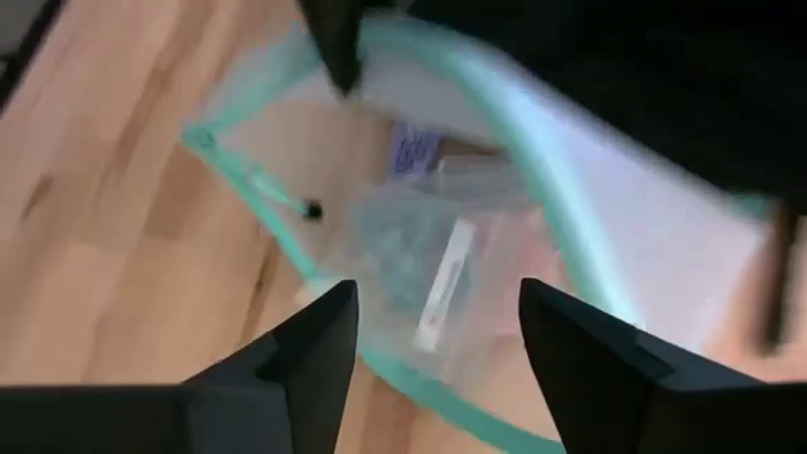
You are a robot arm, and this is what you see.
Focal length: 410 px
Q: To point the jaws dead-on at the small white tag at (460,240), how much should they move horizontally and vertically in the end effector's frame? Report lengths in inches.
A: You'd move 0.9in to the right and 1.3in down.
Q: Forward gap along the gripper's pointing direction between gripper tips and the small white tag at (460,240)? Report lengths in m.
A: It's 0.121m.
